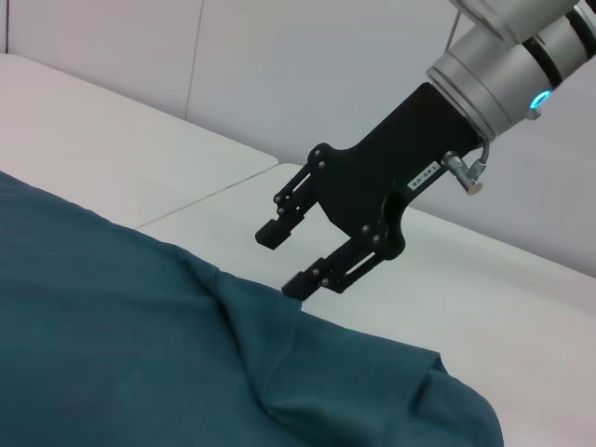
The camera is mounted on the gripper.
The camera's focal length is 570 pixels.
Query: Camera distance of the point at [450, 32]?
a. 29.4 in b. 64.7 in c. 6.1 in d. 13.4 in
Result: a
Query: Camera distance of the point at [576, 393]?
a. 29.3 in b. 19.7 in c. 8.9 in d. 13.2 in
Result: b
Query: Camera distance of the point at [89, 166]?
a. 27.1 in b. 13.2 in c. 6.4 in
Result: a
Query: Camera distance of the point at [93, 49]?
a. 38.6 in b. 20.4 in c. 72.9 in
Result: a
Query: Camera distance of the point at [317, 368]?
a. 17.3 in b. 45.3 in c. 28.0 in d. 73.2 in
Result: a
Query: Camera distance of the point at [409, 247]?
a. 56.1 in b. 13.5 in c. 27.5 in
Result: c
